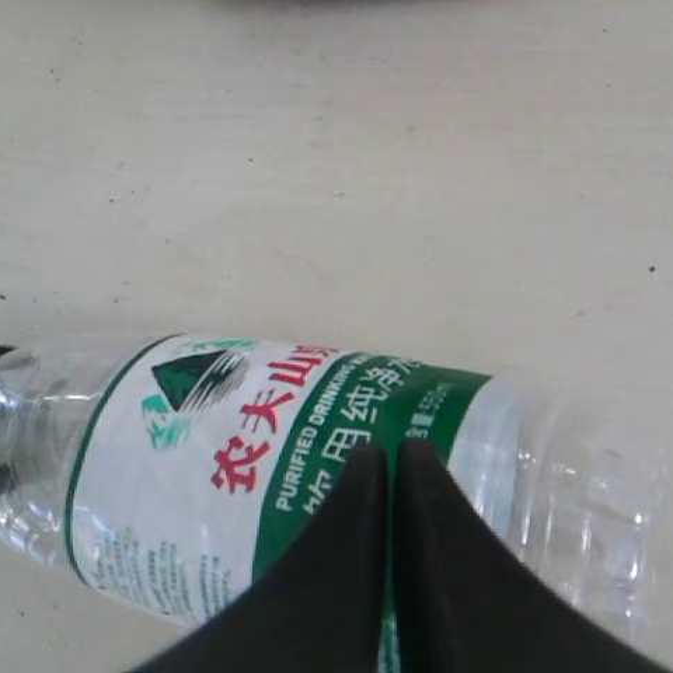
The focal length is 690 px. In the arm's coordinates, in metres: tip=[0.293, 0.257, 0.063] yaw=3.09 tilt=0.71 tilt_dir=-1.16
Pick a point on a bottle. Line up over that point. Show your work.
Bottle: pixel (218, 463)
Going straight down, the gripper lands at: (489, 493)
Gap right in the picture: about -0.040 m
Gap up in the picture: about 0.005 m
Picture right, in the arm's axes = (cos(yaw), sin(yaw)) = (cos(3.09), sin(3.09)) = (-0.999, 0.052)
Picture up, in the arm's axes = (-sin(yaw), cos(yaw)) = (-0.052, -0.999)
Move = gap right * picture right + gap up * picture up = -0.040 * (-0.999, 0.052) + 0.005 * (-0.052, -0.999) = (0.040, -0.007) m
New position = tip + move = (0.293, 0.257) + (0.040, -0.007) = (0.333, 0.250) m
Distance to move = sqrt(0.040^2 + (-0.007)^2) = 0.041 m
Lined up before moving (within 0.02 m)? 0.041 >= 0.02, so no
